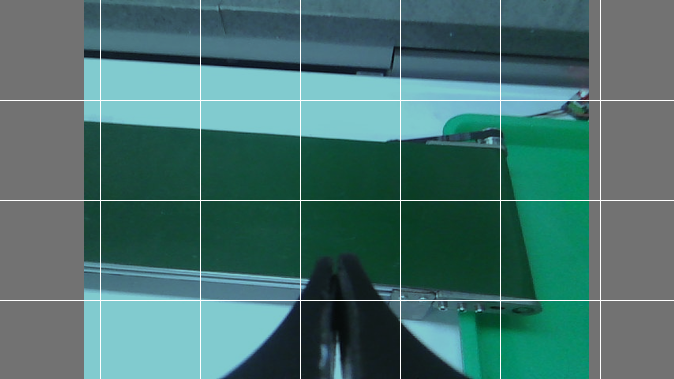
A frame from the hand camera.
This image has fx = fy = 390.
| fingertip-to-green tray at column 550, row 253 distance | 353 millimeters. |
